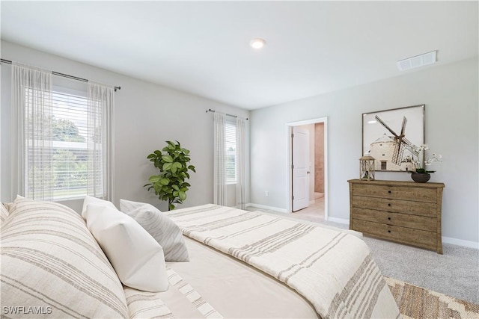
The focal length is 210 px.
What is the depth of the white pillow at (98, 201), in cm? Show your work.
Edge pixels: (81, 215), (114, 204)
Actual span ≈ 21.8 cm
Apparent span = √((114 - 81)² + (215 - 204)²) = 35 px
Distance from the camera = focal length × actual span / apparent span = 210 × 21.8 / 35 = 130.8 cm
